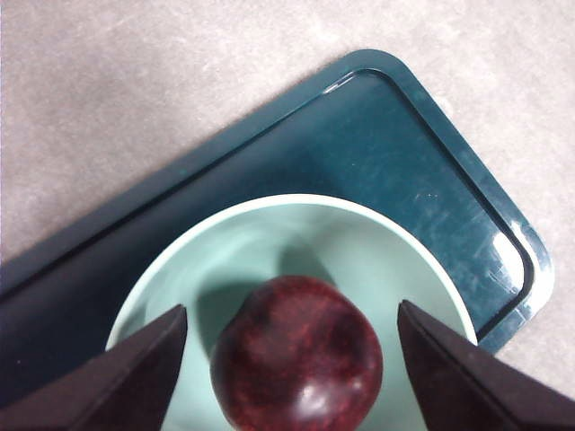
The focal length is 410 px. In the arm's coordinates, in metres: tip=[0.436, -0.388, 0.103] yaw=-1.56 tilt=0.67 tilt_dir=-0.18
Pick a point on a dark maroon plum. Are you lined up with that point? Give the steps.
Dark maroon plum: at (296, 355)
Going straight down, the gripper lands at: (293, 315)
Gap right in the picture ≈ 0.000 m
Gap up in the picture ≈ -0.011 m
Picture right, in the arm's axes = (cos(yaw), sin(yaw)) = (cos(-1.56), sin(-1.56)) = (0.011, -1.000)
Picture up, in the arm's axes = (-sin(yaw), cos(yaw)) = (1.000, 0.011)
Move = gap right · picture right + gap up · picture up = 0.000 · (0.011, -1.000) + (-0.011) · (1.000, 0.011) = (-0.011, 0.000) m
Target = tip + move = (0.436, -0.388) + (-0.011, 0.000) = (0.425, -0.388) m
Length of the move = √((-0.011)² + 0.000²) = 0.011 m
Lined up (within 0.02 m)? 0.011 < 0.02, so yes
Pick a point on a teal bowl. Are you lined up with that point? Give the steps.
Teal bowl: at (382, 260)
Going straight down, the gripper lands at: (293, 315)
Gap right in the picture ≈ 0.038 m
Gap up in the picture ≈ 0.023 m
Picture right, in the arm's axes = (cos(yaw), sin(yaw)) = (cos(-1.56), sin(-1.56)) = (0.011, -1.000)
Picture up, in the arm's axes = (-sin(yaw), cos(yaw)) = (1.000, 0.011)
Move = gap right · picture right + gap up · picture up = 0.038 · (0.011, -1.000) + 0.023 · (1.000, 0.011) = (0.023, -0.038) m
Target = tip + move = (0.436, -0.388) + (0.023, -0.038) = (0.459, -0.426) m
Length of the move = √(0.023² + (-0.038)²) = 0.044 m
Lined up (within 0.02 m)? 0.044 ≥ 0.02, so no
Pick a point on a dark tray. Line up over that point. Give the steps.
Dark tray: at (404, 162)
Going straight down, the gripper lands at: (293, 315)
Gap right in the picture ≈ 0.067 m
Gap up in the picture ≈ 0.082 m
Picture right, in the arm's axes = (cos(yaw), sin(yaw)) = (cos(-1.56), sin(-1.56)) = (0.011, -1.000)
Picture up, in the arm's axes = (-sin(yaw), cos(yaw)) = (1.000, 0.011)
Move = gap right · picture right + gap up · picture up = 0.067 · (0.011, -1.000) + 0.082 · (1.000, 0.011) = (0.083, -0.066) m
Target = tip + move = (0.436, -0.388) + (0.083, -0.066) = (0.519, -0.454) m
Length of the move = √(0.083² + (-0.066)²) = 0.106 m
Lined up before moving (within 0.02 m)? 0.106 ≥ 0.02, so no
